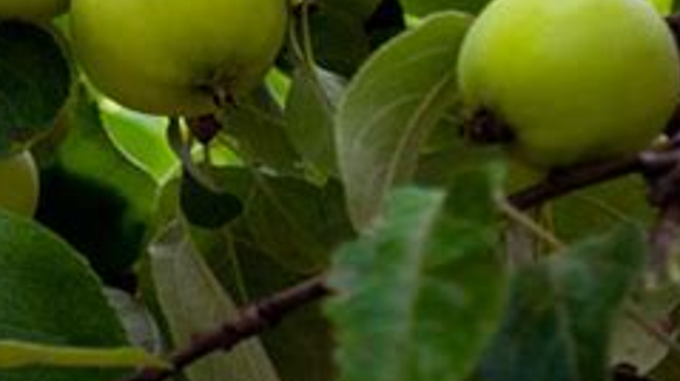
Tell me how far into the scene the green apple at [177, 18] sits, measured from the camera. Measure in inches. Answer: From where the picture was taken, the green apple at [177, 18] is about 29.8 in away.
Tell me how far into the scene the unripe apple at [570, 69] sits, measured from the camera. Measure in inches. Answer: From where the picture was taken, the unripe apple at [570, 69] is about 26.7 in away.
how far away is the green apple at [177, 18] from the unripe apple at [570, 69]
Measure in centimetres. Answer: As the crow flies, the unripe apple at [570, 69] to the green apple at [177, 18] is 12.3 cm.
